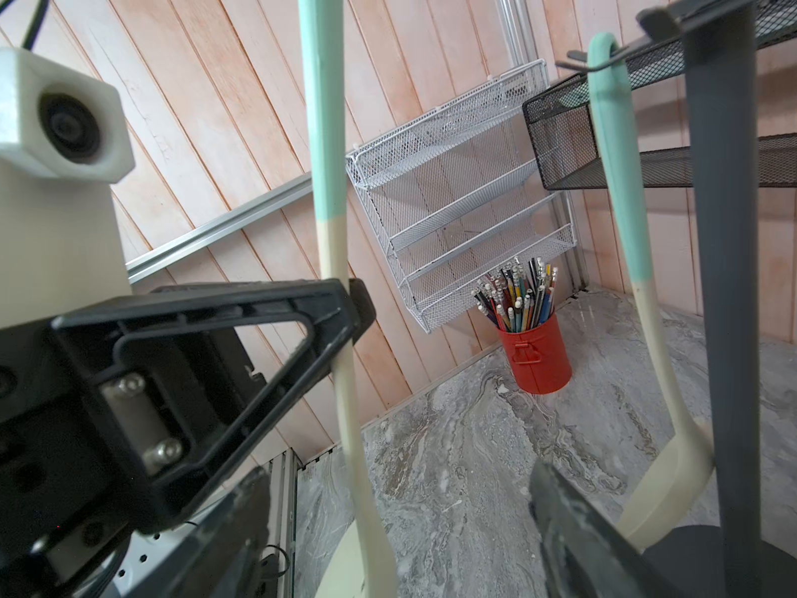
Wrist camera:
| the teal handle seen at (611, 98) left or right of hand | Right |
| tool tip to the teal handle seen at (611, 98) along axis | 3.9 in |
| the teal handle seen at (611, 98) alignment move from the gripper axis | Right 3.4 in, up 3.7 in |
